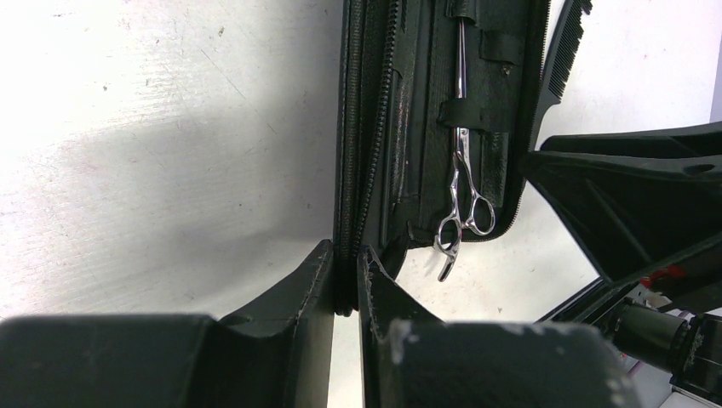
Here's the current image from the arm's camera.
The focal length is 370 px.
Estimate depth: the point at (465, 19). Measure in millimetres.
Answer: approximately 222 mm
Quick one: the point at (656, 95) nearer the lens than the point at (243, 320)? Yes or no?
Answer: no
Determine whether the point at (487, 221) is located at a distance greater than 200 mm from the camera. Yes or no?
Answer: yes
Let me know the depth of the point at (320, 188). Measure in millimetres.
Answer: approximately 199 mm
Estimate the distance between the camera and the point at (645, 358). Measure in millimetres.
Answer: approximately 400 mm
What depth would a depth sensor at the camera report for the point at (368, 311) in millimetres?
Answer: approximately 81 mm
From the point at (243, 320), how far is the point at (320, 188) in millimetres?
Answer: approximately 131 mm
